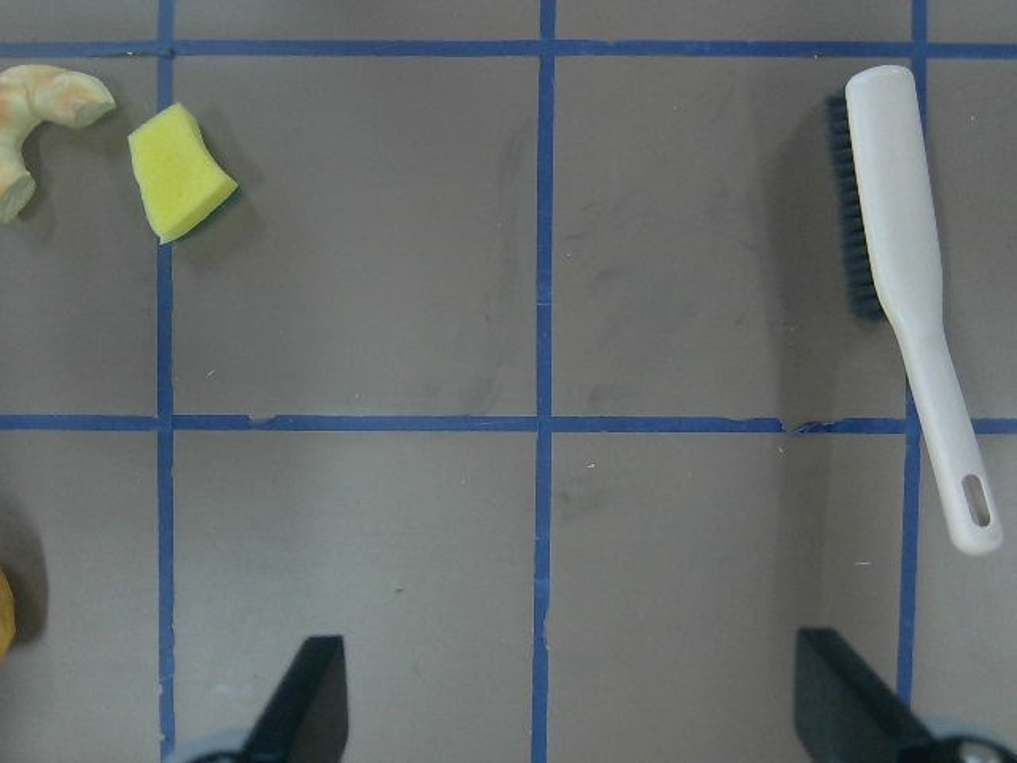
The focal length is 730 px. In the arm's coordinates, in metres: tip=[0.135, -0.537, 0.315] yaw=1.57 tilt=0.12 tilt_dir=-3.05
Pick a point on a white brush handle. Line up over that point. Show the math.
White brush handle: pixel (892, 167)
Spot straight below the gripper: (538, 483)
Error right in the image: about 0.202 m
Error up in the image: about 0.183 m
Image right, in the arm's axes = (cos(yaw), sin(yaw)) = (cos(1.57), sin(1.57)) = (0.001, 1.000)
Image up, in the arm's axes = (-sin(yaw), cos(yaw)) = (-1.000, 0.001)
Move = error right * image right + error up * image up = 0.202 * (0.001, 1.000) + 0.183 * (-1.000, 0.001) = (-0.183, 0.202) m
Goal = tip + move = (0.135, -0.537) + (-0.183, 0.202) = (-0.048, -0.335) m
Length of the move = sqrt((-0.183)^2 + 0.202^2) = 0.273 m
Already lined up (within 0.02 m)? 0.273 >= 0.02, so no
